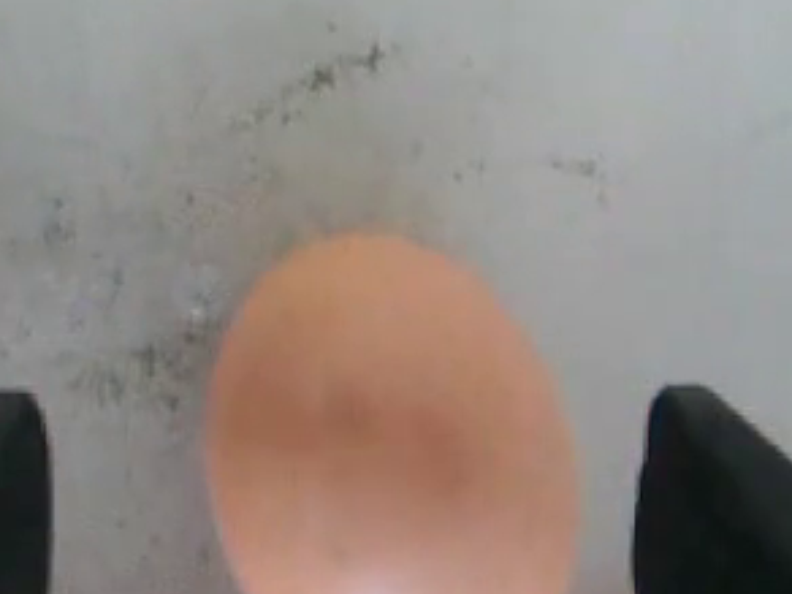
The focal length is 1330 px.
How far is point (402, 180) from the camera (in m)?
0.183
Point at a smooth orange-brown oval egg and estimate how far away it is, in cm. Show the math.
Pixel: (391, 448)
Opposite edges: (210, 476), (576, 476)
Size in pixels = 576 - 210 = 366 px
Actual size ≈ 4.0 cm
Distance from the camera = focal length × actual size / size in pixels = 1330 × 4.0 / 366 = 14.5 cm
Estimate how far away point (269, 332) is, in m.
0.150
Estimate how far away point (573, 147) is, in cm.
18.8
